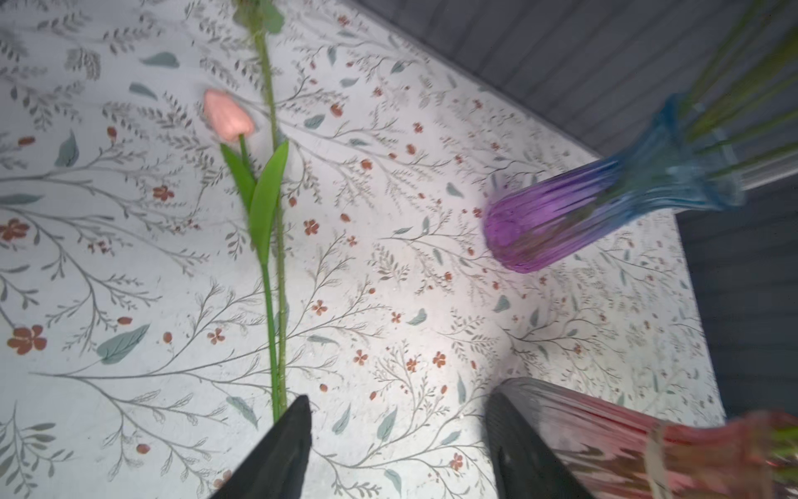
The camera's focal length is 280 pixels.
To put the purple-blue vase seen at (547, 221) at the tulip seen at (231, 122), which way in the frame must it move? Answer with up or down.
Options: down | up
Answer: up
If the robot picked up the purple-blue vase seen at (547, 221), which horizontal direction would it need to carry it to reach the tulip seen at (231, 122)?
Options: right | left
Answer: left
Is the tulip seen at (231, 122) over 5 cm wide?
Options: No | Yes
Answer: No
